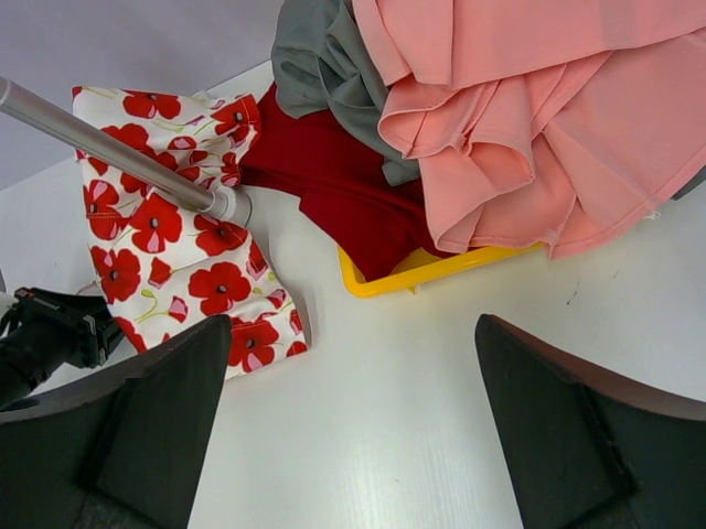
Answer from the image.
distance from pixel column 161, row 180 to pixel column 313, row 341 (millimetres)? Roughly is fine. Answer: Somewhere around 222 millimeters.
Pixel column 473, row 88 and pixel column 161, row 180: how much farther off is the second one (millimetres)? Roughly is fine. Answer: My estimate is 135 millimeters.
Which sits further from the lens, pixel column 650, row 279 or pixel column 31, row 337? Answer: Pixel column 31, row 337, by depth.
